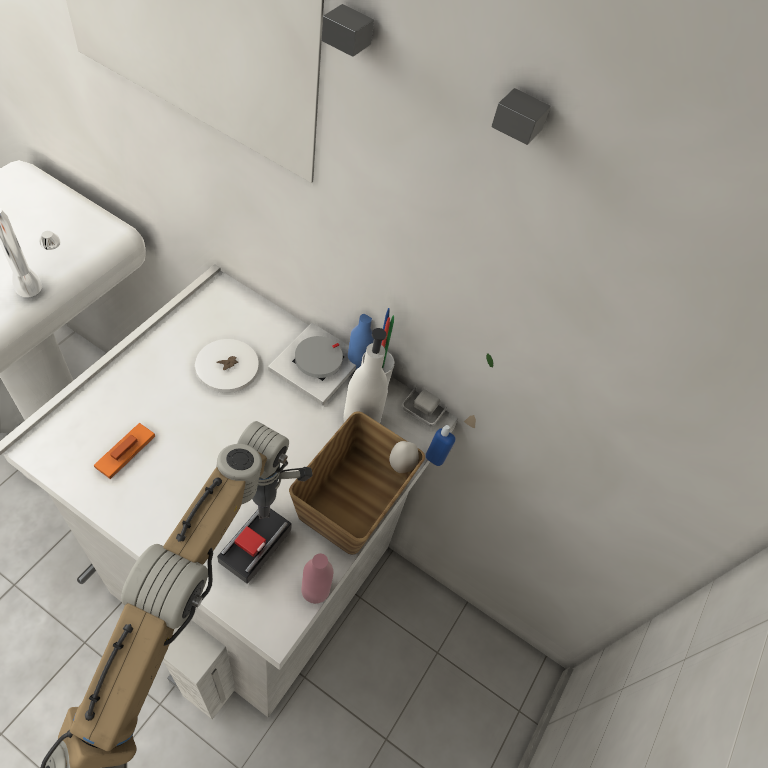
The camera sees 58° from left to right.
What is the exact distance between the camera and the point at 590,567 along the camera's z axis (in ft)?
5.71

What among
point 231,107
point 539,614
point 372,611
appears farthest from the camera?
point 372,611

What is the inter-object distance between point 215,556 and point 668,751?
2.949ft

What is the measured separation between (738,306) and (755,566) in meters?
0.59

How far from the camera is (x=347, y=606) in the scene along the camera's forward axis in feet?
7.39

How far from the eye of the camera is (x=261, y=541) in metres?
1.34

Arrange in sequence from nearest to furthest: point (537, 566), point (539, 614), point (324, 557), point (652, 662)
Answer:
point (324, 557) → point (652, 662) → point (537, 566) → point (539, 614)

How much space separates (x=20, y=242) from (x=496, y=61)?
1302 mm

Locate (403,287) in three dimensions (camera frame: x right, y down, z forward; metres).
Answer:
(0.040, -0.198, 1.424)

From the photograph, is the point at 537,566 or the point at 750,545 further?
the point at 537,566

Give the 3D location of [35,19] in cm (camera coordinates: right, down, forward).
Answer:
(-76.4, -79.9, 151.8)

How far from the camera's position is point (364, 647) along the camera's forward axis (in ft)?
7.18

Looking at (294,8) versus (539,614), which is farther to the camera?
(539,614)

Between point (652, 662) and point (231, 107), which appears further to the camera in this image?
point (652, 662)

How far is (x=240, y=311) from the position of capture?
1.72 m

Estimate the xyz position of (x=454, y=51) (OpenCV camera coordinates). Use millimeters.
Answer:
(103, -484, 1008)

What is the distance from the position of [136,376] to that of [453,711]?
1390mm

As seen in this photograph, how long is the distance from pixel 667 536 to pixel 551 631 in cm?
76.3

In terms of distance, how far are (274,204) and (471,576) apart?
4.278ft

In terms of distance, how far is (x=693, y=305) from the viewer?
1067 mm

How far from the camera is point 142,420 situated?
151.6 cm

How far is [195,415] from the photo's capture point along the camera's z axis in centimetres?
154.0

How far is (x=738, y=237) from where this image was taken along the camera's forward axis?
95.5cm
